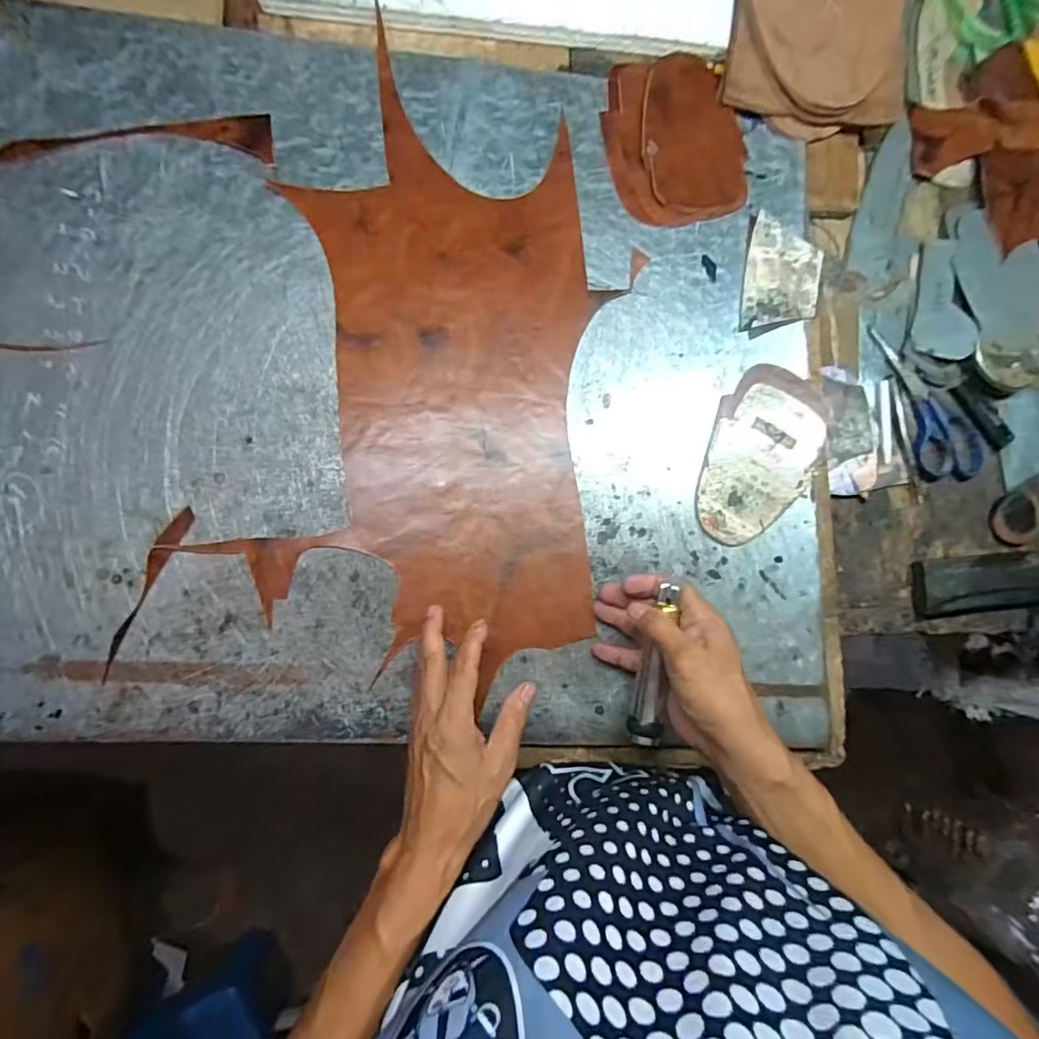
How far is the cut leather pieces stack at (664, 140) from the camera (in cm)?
52.7
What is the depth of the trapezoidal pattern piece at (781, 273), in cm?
52.8
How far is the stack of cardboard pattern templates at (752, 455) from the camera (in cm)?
50.4
